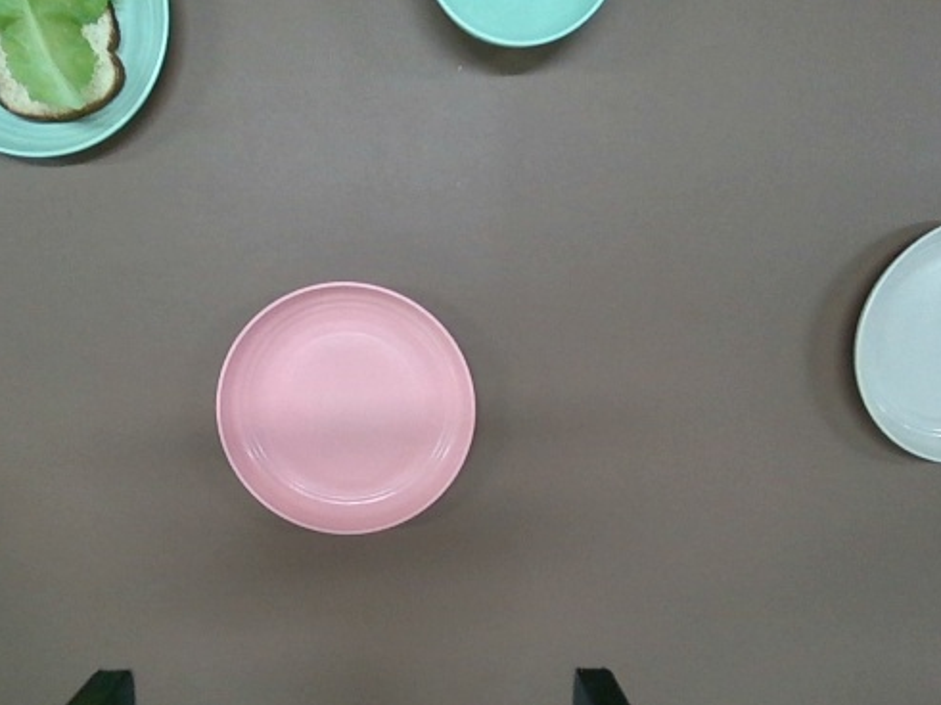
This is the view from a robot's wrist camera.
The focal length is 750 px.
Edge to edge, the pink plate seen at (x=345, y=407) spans 19.7 centimeters.
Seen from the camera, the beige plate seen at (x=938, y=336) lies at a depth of 57.9 centimeters.
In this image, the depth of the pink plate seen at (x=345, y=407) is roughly 59.3 centimeters.
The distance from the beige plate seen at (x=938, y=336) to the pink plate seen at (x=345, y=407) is 47.0 centimeters.
